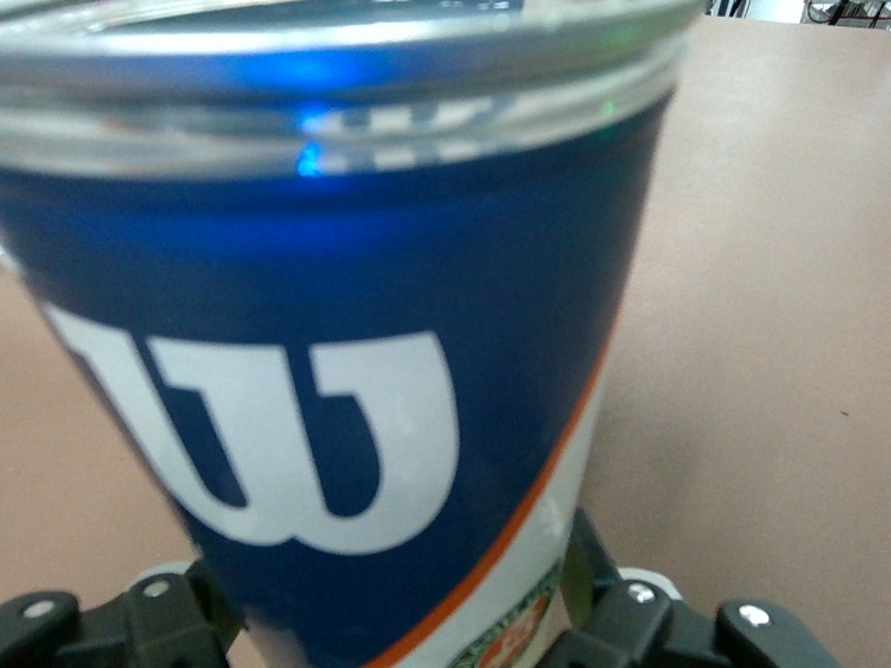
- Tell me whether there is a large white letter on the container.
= Yes, a large white "W" is printed on its blue label.
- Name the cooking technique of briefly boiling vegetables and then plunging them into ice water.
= Blanching
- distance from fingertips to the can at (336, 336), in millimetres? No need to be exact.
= 103
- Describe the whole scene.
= A cylindrical container with a shiny rim and a dark blue label bearing a big white "W" fills much of the view. Black gripper parts with metal screws sit on either side of it at the bottom, and a plain brownish surface lies behind. A few dark items are just visible in the top right corner.
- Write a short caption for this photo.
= Blue Wilson-style container in a gripper
